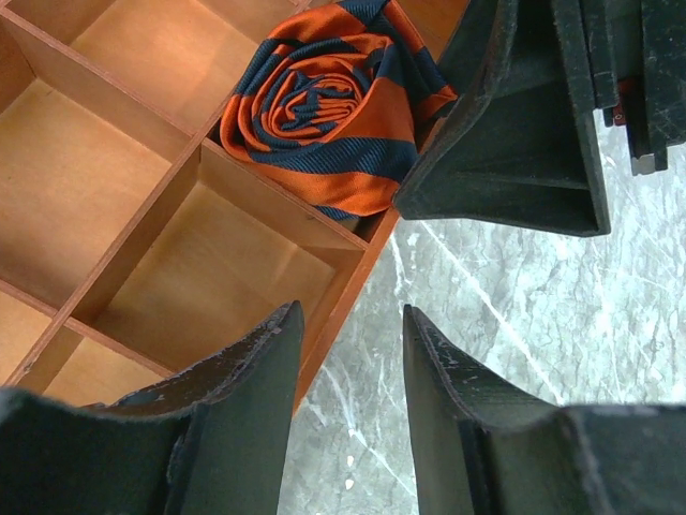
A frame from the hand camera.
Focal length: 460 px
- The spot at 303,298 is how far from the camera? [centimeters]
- About 23.4 cm.
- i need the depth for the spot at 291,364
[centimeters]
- About 12.4 cm.
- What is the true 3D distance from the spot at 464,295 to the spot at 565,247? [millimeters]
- About 85 mm.
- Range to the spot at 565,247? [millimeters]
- About 294 mm.
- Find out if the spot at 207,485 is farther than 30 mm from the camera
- Yes.
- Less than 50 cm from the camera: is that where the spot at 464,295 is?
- Yes.
